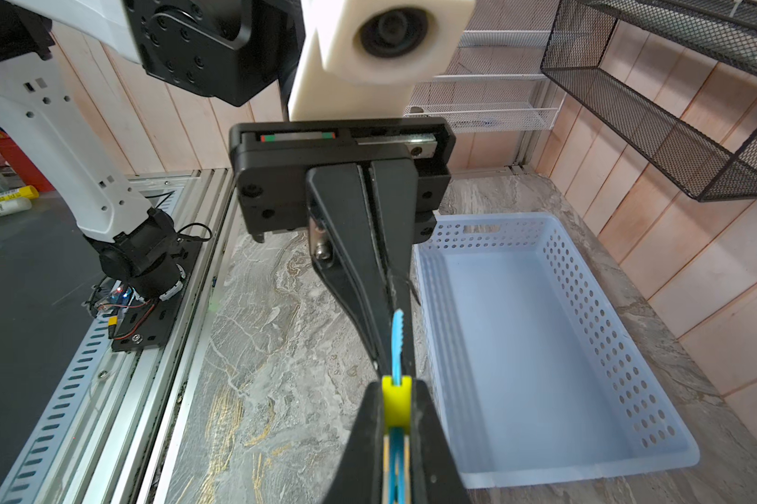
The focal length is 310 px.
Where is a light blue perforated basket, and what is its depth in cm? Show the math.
Pixel: (553, 402)
Endpoints: (536, 213), (575, 479)
Span in pixels = √((575 − 536)² + (479 − 213)²) = 269 px
Physical span ≈ 35.6 cm
Depth = focal length × physical span / span in pixels = 310 × 35.6 / 269 = 41.0 cm
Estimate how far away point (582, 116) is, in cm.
66.6
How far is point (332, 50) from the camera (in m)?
0.080
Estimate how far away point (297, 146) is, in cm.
12.6
